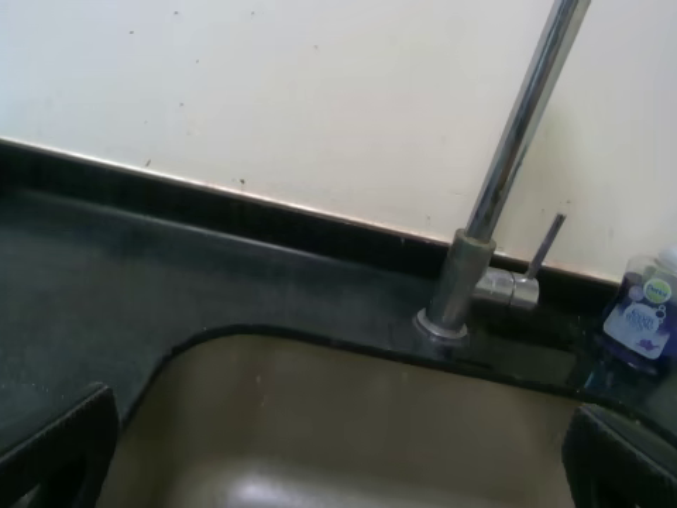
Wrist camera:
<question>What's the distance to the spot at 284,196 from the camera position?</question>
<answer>It's 0.506 m away.</answer>
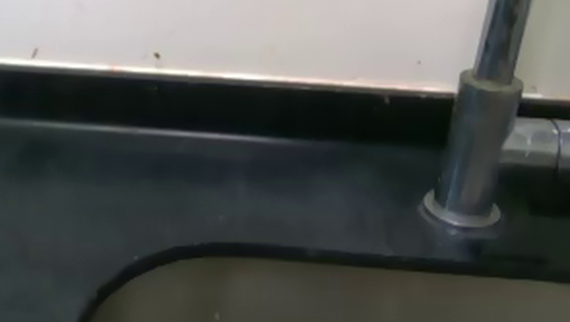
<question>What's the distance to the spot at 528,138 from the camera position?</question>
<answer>It's 0.414 m away.</answer>
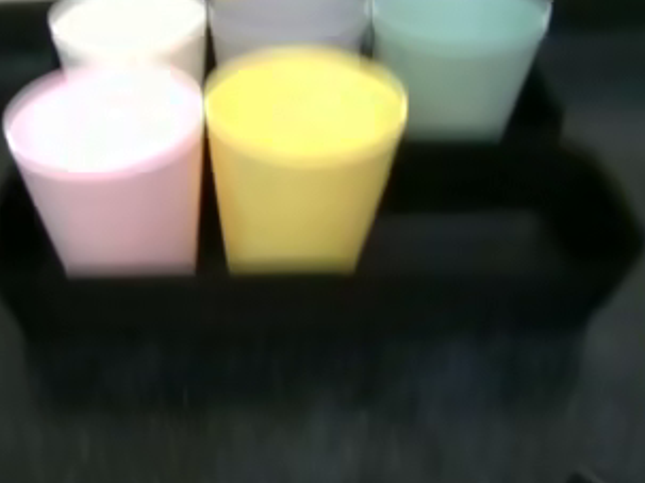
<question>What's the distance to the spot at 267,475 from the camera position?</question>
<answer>It's 0.243 m away.</answer>
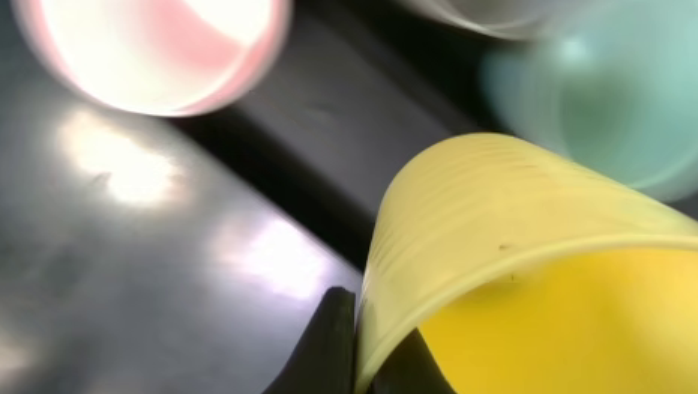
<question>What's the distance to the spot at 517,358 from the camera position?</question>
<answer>It's 0.132 m away.</answer>
